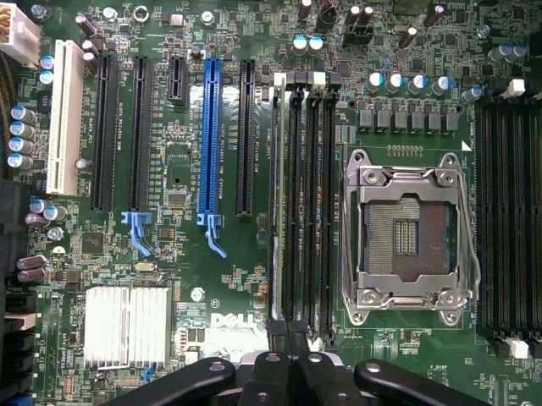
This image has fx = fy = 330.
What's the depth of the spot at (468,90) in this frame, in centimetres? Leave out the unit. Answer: 20.3
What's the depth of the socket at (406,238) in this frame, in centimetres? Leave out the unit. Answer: 19.8
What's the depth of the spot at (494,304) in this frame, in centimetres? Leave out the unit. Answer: 19.9
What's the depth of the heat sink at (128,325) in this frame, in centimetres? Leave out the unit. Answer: 18.4
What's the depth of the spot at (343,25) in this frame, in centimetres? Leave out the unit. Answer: 20.6
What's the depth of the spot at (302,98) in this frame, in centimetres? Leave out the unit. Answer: 19.2
